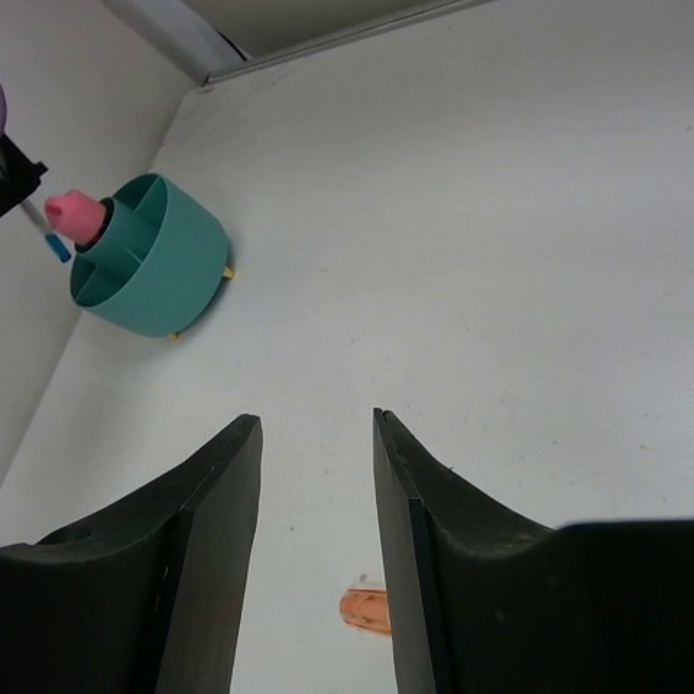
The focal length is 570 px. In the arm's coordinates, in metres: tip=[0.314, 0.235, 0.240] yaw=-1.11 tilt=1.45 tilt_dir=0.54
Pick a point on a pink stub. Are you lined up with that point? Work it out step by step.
Pink stub: at (78, 217)
Spot straight below the gripper: (563, 561)
Gap right in the picture ≈ -0.303 m
Gap up in the picture ≈ 0.299 m
Picture right, in the arm's axes = (cos(yaw), sin(yaw)) = (cos(-1.11), sin(-1.11)) = (0.445, -0.896)
Picture up, in the arm's axes = (-sin(yaw), cos(yaw)) = (0.896, 0.445)
Move = gap right × picture right + gap up × picture up = -0.303 × (0.445, -0.896) + 0.299 × (0.896, 0.445) = (0.133, 0.405) m
Target = tip + move = (0.314, 0.235) + (0.133, 0.405) = (0.447, 0.640) m
Length of the move = √(0.133² + 0.405²) = 0.426 m
Lined up (within 0.02 m)? 0.426 ≥ 0.02, so no
